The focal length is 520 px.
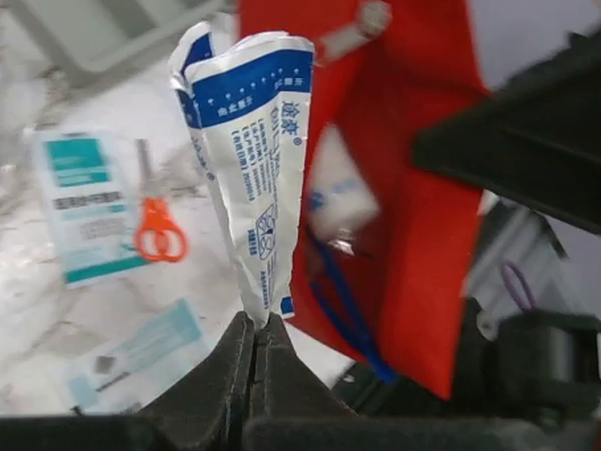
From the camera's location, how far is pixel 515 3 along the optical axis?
0.586m

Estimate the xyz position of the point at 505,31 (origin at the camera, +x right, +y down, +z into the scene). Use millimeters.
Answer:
(230, -219, 605)

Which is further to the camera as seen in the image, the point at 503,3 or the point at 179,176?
the point at 503,3

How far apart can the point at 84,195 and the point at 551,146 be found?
27.2 cm

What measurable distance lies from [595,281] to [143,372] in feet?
1.975

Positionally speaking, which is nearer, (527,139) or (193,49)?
(193,49)

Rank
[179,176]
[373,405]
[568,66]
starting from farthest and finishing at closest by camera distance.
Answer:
[373,405]
[179,176]
[568,66]

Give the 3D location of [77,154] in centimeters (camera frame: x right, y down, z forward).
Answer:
(-14.7, -4.7, 33.9)

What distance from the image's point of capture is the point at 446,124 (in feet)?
0.651

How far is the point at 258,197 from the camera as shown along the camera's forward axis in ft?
0.380

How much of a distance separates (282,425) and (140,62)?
0.402 metres

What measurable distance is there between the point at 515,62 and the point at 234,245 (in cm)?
59.0

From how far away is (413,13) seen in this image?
0.179m

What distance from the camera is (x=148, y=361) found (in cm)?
32.7

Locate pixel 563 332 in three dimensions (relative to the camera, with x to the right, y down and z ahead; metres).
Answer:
(0.191, 0.078, 0.376)

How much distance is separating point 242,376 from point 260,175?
0.043 meters

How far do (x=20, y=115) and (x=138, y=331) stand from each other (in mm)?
156

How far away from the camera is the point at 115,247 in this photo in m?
0.336

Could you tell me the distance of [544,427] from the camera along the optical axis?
14.34 inches

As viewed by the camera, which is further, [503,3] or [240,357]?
[503,3]

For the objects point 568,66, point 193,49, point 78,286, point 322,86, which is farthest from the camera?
point 78,286

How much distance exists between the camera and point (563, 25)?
569 mm

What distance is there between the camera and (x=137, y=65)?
0.390 metres
